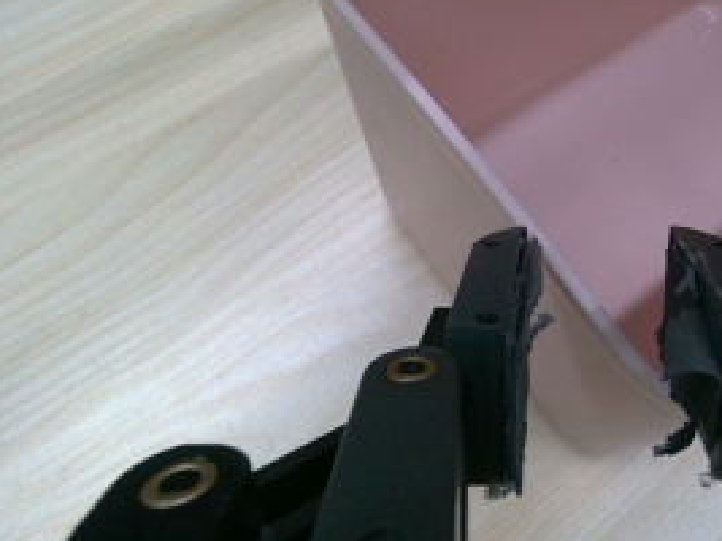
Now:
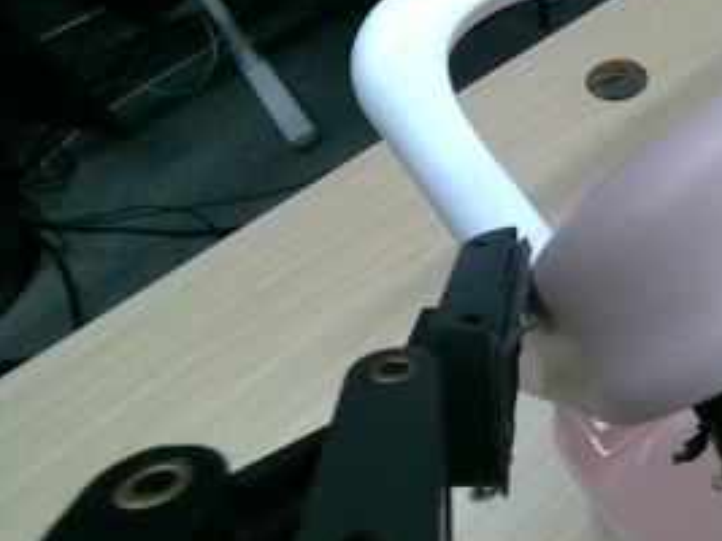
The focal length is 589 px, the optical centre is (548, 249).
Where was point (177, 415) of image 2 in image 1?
out of view
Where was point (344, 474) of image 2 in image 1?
on the gripper
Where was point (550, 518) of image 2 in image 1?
[335, 216]
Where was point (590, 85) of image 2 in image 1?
out of view
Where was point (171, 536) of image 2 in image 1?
on the gripper
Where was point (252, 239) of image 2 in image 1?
out of view
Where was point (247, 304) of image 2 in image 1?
out of view
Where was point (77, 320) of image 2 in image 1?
out of view
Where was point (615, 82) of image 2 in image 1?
out of view
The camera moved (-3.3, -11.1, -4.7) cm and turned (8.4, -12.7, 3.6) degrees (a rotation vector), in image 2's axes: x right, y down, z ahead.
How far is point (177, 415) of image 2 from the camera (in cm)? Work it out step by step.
In image 1: out of view, so can't triangulate
Estimated depth ≈ 36.2 cm
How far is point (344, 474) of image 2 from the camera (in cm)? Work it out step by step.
In image 1: it moves with the camera, so can't triangulate
Estimated depth ≈ 5.6 cm
